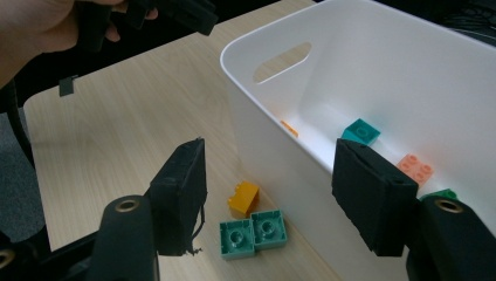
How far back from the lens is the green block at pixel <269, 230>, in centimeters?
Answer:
It's 25.4 centimeters away.
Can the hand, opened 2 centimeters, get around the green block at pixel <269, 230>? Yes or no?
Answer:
No
